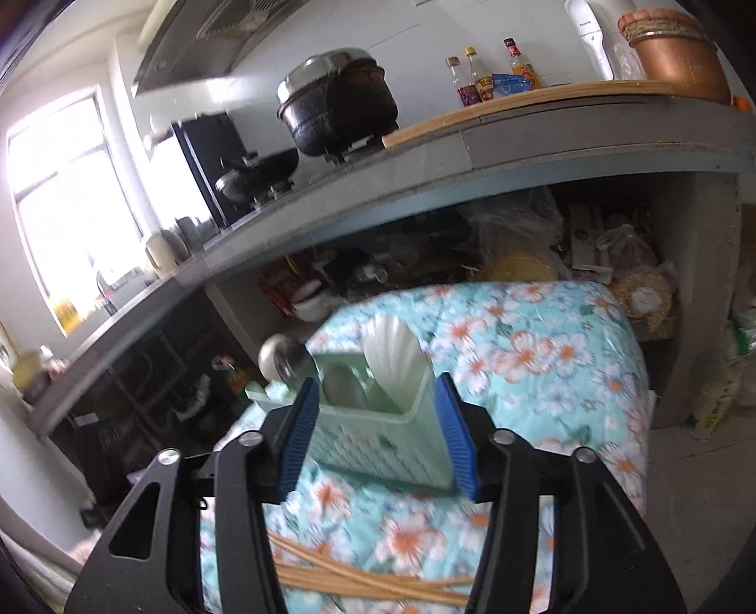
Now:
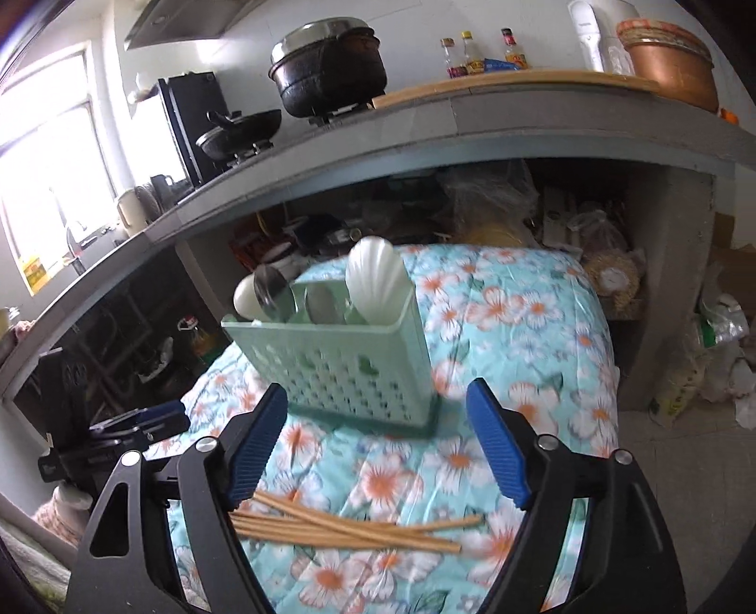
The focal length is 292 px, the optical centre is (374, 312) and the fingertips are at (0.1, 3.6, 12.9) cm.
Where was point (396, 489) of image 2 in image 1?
[419, 546]
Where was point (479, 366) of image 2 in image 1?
[506, 422]
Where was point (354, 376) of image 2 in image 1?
[376, 448]
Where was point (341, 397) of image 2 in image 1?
[367, 462]
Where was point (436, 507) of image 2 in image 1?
[456, 564]
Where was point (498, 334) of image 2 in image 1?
[526, 386]
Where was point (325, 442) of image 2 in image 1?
[354, 500]
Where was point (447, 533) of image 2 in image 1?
[465, 588]
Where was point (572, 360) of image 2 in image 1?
[601, 409]
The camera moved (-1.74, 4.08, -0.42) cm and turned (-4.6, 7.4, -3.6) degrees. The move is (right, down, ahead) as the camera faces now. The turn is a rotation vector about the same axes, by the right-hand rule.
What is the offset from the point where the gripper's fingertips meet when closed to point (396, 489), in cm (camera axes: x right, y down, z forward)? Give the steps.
Match in image 1: (419, 546)
Lens distortion: too large to triangulate
Depth ≈ 22.0 cm
Right of the camera ≈ 1.9 cm
Down from the camera ≈ 15.5 cm
Offset = (right, down, depth) - fingertips = (1.9, 15.5, 22.0) - (0.1, 3.6, 12.9) = (1.8, 11.9, 9.1) cm
Is that point where the fingertips would close? no
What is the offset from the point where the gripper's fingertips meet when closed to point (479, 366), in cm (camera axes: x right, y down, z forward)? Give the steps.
Match in image 1: (506, 422)
Lens distortion: too large to triangulate
Depth ≈ 29.1 cm
Right of the camera ≈ 11.1 cm
Down from the camera ≈ 5.8 cm
Offset = (right, down, depth) - fingertips = (11.1, 5.8, 29.1) - (0.1, 3.6, 12.9) = (11.0, 2.2, 16.2) cm
Is that point where the fingertips would close? no
